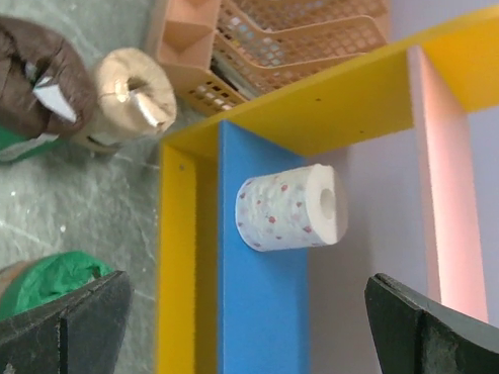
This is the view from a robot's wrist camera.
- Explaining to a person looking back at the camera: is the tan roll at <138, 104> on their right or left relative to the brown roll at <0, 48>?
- left
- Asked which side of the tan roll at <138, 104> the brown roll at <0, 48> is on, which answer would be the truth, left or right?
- left
